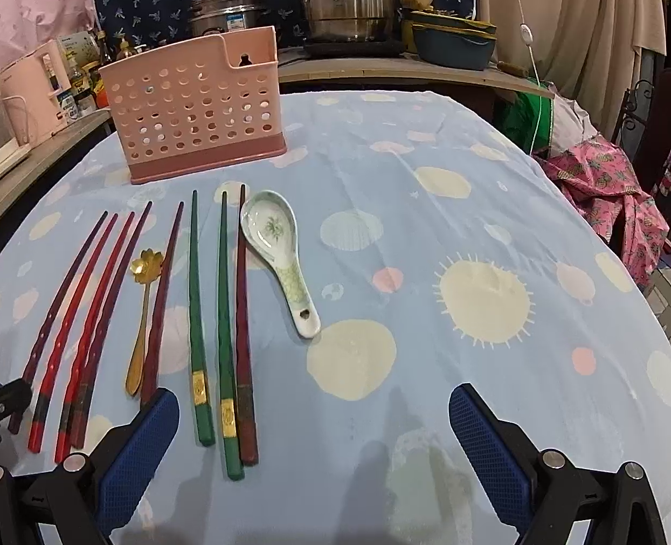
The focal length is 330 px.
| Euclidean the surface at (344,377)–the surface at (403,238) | 11.5 cm |
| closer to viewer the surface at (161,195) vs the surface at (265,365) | the surface at (265,365) |
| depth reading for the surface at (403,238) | 23.6 cm |
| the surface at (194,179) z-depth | 32.1 cm |
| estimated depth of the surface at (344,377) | 16.3 cm |
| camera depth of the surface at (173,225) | 26.1 cm |
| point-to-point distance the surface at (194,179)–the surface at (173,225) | 8.4 cm |
